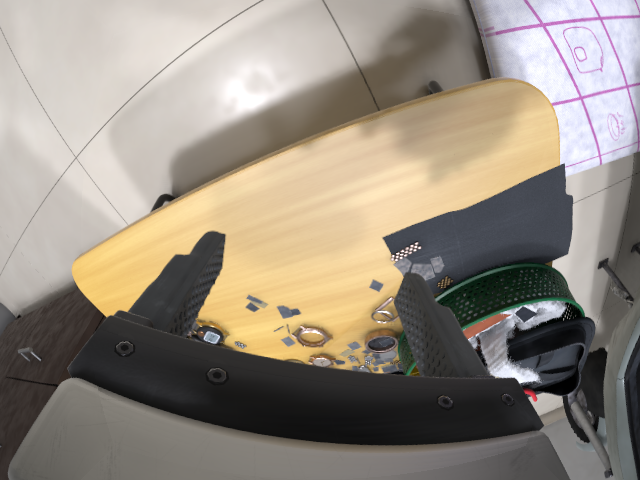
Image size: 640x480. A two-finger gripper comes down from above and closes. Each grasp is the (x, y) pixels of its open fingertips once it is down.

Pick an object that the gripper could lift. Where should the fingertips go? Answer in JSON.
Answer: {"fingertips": [[302, 347], [326, 322]]}

